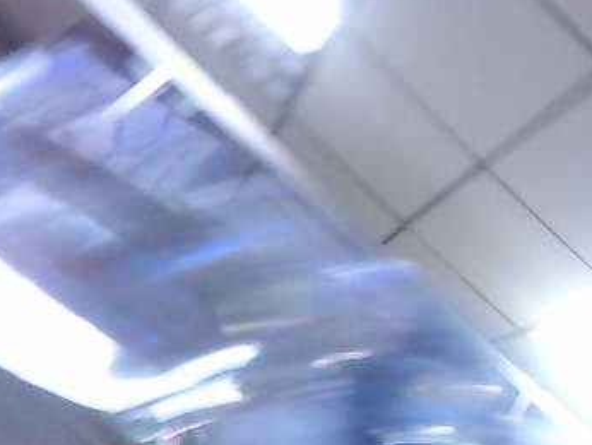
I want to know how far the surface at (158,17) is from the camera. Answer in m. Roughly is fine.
2.5 metres
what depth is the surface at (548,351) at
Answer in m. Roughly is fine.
2.5 metres
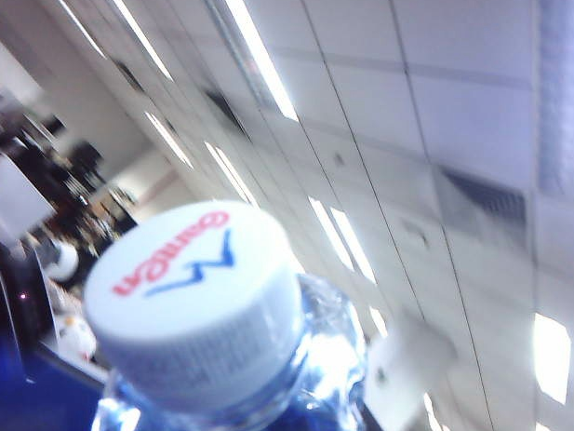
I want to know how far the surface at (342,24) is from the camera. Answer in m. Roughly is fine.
2.2 metres
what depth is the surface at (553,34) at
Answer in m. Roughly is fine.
1.4 metres
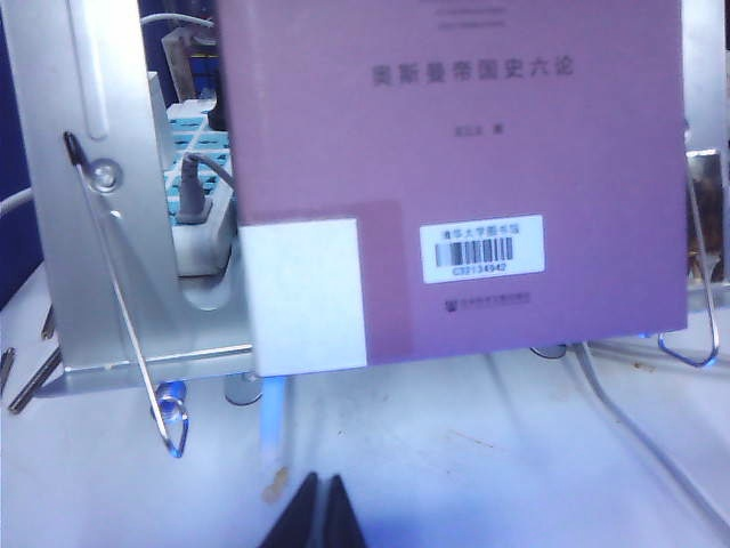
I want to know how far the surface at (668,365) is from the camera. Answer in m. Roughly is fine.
0.3 metres
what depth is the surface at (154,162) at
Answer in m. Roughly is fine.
0.2 metres
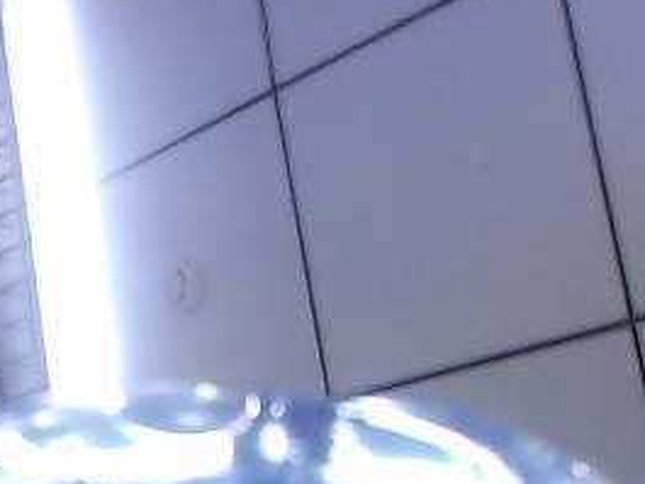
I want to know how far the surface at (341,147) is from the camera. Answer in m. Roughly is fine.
1.7 metres
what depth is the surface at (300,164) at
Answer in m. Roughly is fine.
1.8 metres
